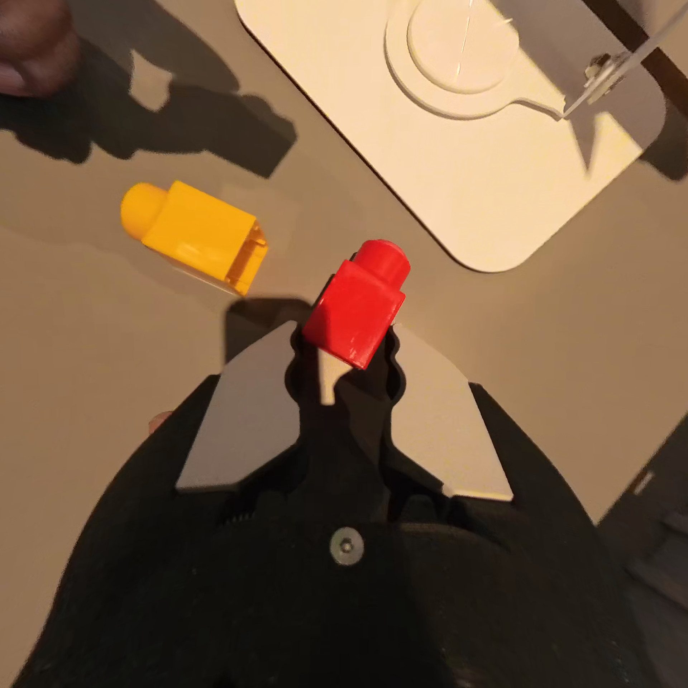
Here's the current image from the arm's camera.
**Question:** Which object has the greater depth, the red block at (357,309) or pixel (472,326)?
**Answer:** Pixel (472,326) is the more distant one.

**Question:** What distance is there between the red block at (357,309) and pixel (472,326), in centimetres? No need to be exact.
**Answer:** Just about 7cm.

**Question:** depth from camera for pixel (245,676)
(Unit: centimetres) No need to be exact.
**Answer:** Roughly 4cm from the viewpoint.

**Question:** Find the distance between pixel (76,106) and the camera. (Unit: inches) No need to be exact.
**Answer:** Looks like 6in.

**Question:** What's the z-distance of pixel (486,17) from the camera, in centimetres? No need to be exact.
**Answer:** It's roughly 16cm from the lens.

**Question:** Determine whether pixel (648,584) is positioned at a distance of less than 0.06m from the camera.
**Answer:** No.

